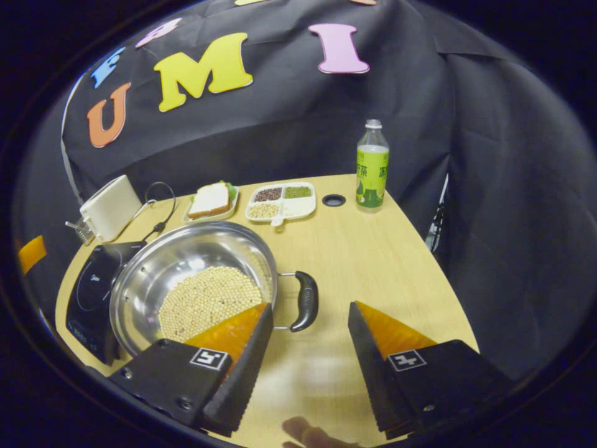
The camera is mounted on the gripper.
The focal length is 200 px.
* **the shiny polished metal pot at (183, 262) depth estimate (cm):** 30.2
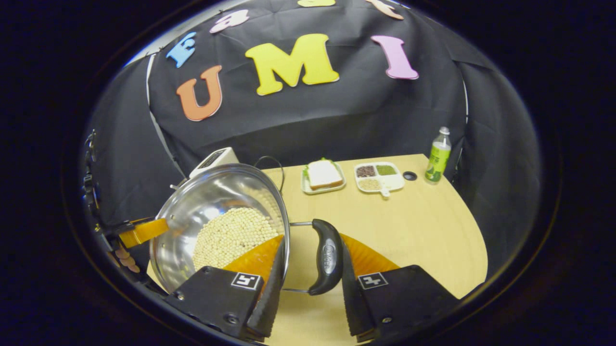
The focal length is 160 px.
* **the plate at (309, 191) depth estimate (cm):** 49.2
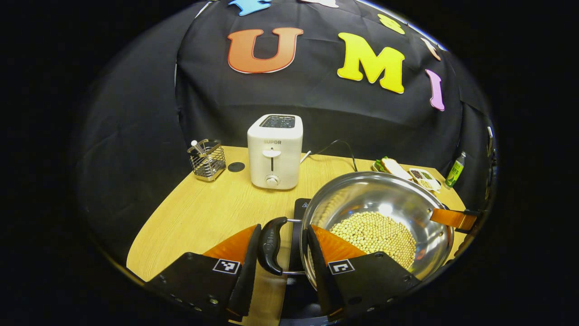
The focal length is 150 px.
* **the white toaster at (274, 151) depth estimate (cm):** 28.2
